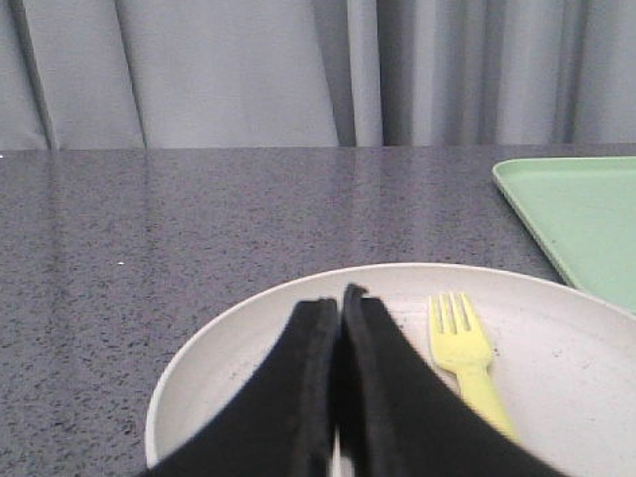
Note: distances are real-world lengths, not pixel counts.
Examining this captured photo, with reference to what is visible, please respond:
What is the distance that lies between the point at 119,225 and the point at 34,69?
27.6cm

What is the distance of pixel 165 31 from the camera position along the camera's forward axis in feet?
2.048

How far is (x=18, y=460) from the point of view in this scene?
0.255 metres

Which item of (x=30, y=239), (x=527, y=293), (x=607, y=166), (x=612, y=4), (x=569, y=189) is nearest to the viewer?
(x=527, y=293)

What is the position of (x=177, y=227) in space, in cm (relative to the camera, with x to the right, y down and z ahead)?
(-9.8, -0.8, 46.7)

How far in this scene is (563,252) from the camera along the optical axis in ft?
1.322

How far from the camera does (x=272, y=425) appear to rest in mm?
77

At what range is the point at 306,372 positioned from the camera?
9.2 cm

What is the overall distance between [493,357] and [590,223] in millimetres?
189

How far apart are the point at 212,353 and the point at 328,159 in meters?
0.362

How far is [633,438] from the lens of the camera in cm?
24.6

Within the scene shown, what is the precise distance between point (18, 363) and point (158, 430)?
0.124 metres

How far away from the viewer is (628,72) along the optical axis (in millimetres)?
632

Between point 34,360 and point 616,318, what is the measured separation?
0.856 feet

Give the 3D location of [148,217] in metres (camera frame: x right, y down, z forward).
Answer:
(-0.123, -0.016, 0.486)

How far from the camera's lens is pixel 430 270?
0.333 metres

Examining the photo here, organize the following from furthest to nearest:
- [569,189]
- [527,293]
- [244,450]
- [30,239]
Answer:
1. [569,189]
2. [30,239]
3. [527,293]
4. [244,450]

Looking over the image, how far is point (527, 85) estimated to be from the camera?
25.05 inches

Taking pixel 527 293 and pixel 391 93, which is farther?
pixel 391 93

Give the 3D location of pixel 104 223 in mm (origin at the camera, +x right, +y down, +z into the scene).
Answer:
(-153, -12, 480)

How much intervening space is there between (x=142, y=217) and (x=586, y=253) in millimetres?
305

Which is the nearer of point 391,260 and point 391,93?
point 391,260
